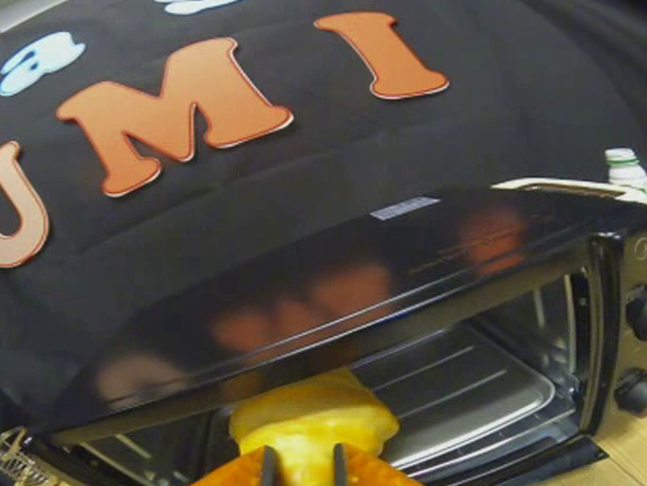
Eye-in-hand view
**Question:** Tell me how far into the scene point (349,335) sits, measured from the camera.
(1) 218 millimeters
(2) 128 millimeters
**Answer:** 2

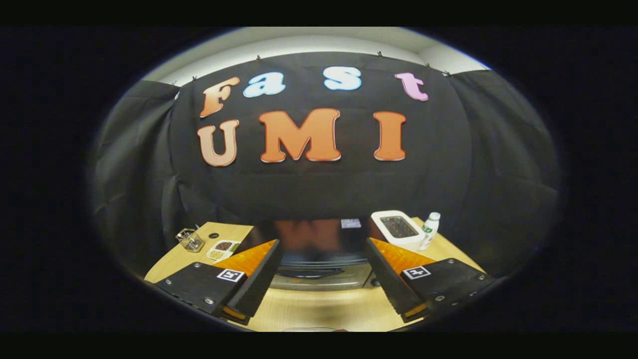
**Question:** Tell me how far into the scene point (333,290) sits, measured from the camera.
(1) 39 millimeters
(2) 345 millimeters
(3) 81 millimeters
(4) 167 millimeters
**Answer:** 2

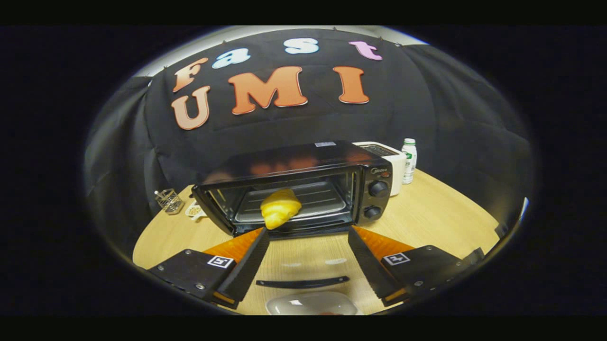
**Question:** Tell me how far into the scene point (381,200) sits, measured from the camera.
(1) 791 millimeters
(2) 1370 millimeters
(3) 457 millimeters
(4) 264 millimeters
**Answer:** 4

